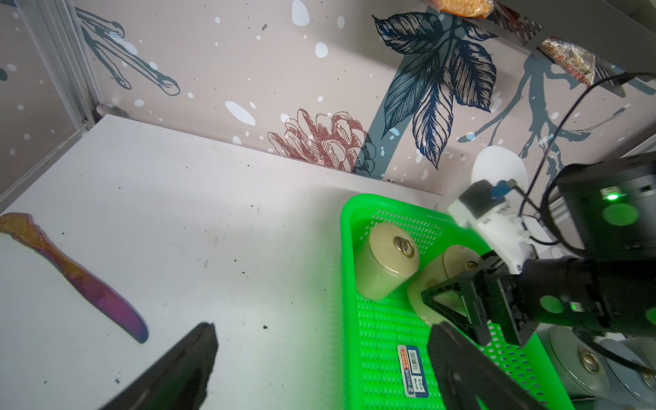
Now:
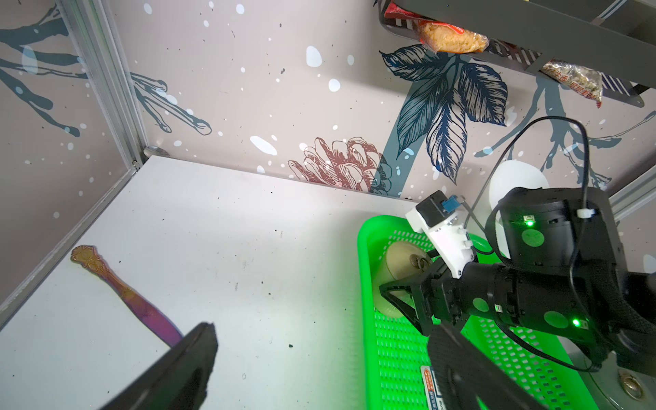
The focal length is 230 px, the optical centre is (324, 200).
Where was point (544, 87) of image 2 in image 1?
[530, 74]
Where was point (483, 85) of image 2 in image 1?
[473, 66]
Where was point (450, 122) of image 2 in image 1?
[438, 103]
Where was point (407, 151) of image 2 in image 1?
[393, 131]
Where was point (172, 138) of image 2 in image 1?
[131, 96]
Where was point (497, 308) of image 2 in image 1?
moved
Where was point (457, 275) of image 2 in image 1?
moved
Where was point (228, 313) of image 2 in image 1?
[195, 294]
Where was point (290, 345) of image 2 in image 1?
[265, 327]
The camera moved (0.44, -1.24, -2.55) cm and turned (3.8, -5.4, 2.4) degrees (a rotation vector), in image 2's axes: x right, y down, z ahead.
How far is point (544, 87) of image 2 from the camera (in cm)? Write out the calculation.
In image 1: (530, 74)
Lens distortion: small, but non-square pixels can throw off triangulation
Depth by eye: about 46.4 cm
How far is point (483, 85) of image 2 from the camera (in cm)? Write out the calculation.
In image 1: (473, 66)
Lens distortion: small, but non-square pixels can throw off triangulation
Depth by eye: about 46.3 cm
